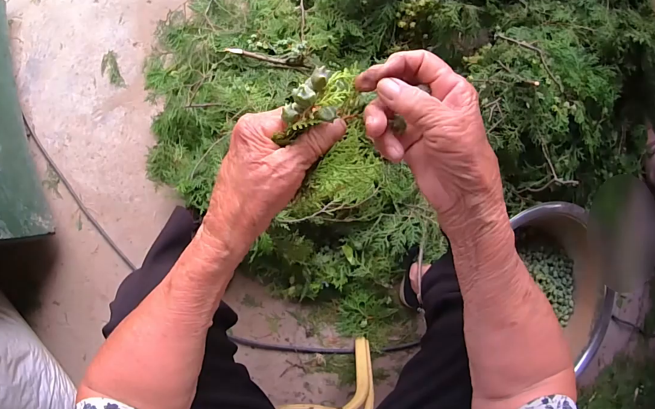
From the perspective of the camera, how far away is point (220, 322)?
15.50 inches

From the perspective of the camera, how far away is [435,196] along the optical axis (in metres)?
0.259

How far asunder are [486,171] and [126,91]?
30.88 inches

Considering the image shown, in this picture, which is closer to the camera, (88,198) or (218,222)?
(218,222)

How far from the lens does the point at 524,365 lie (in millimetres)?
251

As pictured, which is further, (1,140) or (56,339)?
(56,339)

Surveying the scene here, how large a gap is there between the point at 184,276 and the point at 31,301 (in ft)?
2.717

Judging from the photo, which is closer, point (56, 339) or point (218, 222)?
point (218, 222)

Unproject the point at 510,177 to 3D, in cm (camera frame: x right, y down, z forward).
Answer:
(36.3, -4.3, 66.8)

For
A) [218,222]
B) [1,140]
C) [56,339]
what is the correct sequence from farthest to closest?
[56,339], [1,140], [218,222]

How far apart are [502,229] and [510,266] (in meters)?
0.030

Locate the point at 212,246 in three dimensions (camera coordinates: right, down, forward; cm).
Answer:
(-7.9, 3.0, 24.9)

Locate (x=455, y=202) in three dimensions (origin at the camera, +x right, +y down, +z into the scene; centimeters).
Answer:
(9.0, 0.1, 25.0)

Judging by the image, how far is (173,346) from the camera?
247mm

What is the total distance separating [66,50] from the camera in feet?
2.314

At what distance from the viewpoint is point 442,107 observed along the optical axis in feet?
0.744

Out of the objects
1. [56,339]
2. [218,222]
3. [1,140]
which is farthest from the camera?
[56,339]

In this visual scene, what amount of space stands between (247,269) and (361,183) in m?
0.282

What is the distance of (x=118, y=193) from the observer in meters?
0.725

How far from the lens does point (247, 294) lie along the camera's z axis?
0.748m

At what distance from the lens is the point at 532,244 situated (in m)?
0.742

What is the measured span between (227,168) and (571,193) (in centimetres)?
73.0

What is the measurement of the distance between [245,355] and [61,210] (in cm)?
54.8
